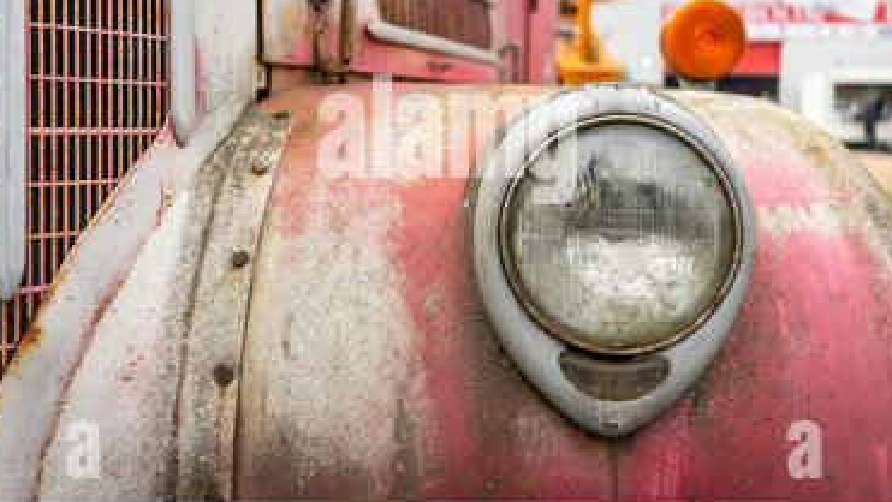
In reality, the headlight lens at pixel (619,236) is 17.0 centimeters wide.
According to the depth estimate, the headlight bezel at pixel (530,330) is 68.0 centimeters from the camera.
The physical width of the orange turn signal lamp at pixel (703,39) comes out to 8.6 centimeters.
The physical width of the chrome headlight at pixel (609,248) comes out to 20.4 centimeters.
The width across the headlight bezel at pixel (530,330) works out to 21.0 centimeters.
